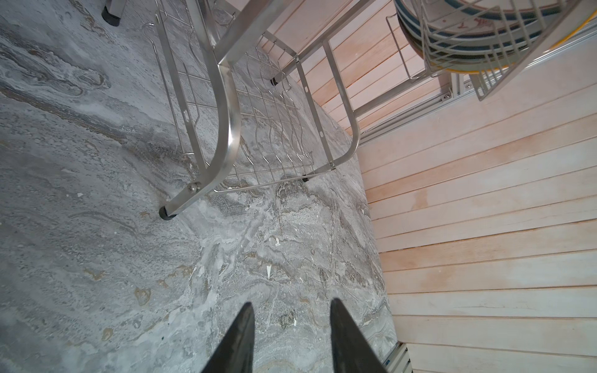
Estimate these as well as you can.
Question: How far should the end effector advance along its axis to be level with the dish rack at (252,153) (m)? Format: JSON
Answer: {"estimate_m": 0.294}

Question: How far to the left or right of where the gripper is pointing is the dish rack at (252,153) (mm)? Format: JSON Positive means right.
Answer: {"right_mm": -73}

